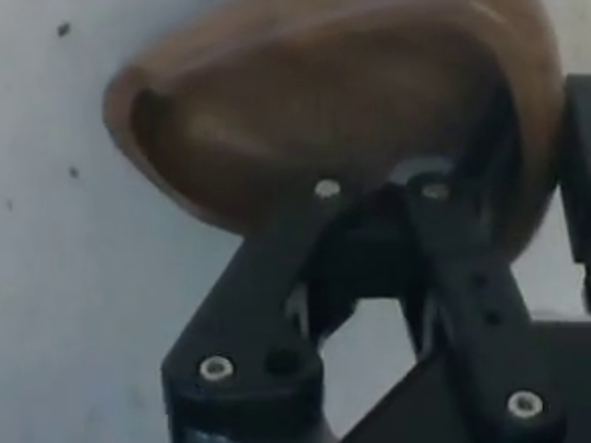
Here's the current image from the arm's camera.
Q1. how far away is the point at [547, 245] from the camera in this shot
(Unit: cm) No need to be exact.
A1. 35

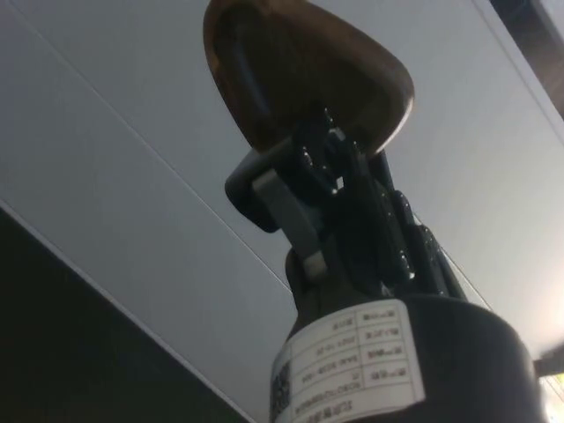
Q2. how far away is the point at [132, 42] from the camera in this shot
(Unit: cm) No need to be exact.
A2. 123

